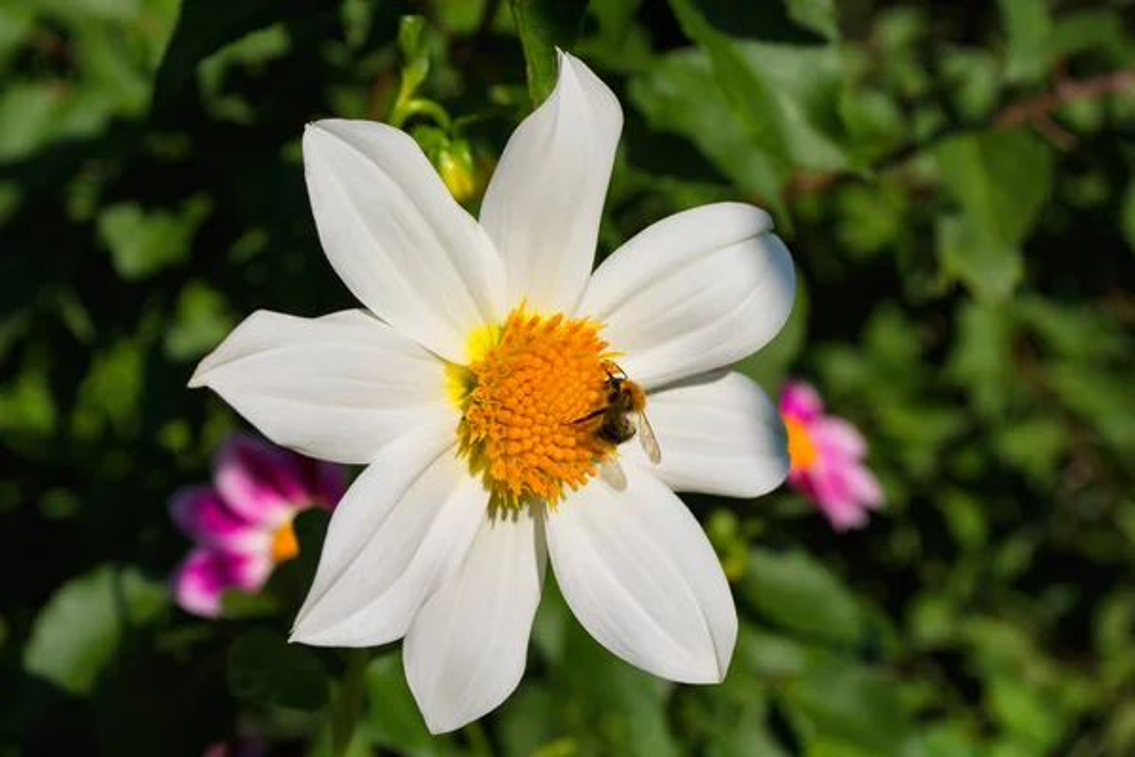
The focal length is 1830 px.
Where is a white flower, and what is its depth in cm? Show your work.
Location: (515, 402)
Opposite edges: (515, 686), (560, 61)
Apparent size = sqrt((560 - 515)^2 + (686 - 61)^2) = 627 px
True size ≈ 8.0 cm
Depth = focal length * true size / apparent size = 1830 * 8.0 / 627 = 23.3 cm
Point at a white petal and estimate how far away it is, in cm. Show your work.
Location: (328, 383)
Opposite edges: (201, 364), (456, 409)
Apparent size = sqrt((456 - 201)^2 + (409 - 364)^2) = 259 px
True size ≈ 3.1 cm
Depth = focal length * true size / apparent size = 1830 * 3.1 / 259 = 21.9 cm
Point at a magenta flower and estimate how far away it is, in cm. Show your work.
Location: (246, 519)
Opposite edges: (176, 598), (299, 455)
Apparent size = sqrt((299 - 176)^2 + (598 - 455)^2) = 189 px
True size ≈ 3.1 cm
Depth = focal length * true size / apparent size = 1830 * 3.1 / 189 = 30.0 cm
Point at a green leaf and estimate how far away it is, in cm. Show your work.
Location: (992, 205)
Opposite edges: (978, 294), (1003, 131)
Apparent size = sqrt((1003 - 978)^2 + (294 - 131)^2) = 165 px
True size ≈ 2.8 cm
Depth = focal length * true size / apparent size = 1830 * 2.8 / 165 = 31.1 cm
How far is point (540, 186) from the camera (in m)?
0.227
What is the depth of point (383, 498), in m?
0.219
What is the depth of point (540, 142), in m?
0.224
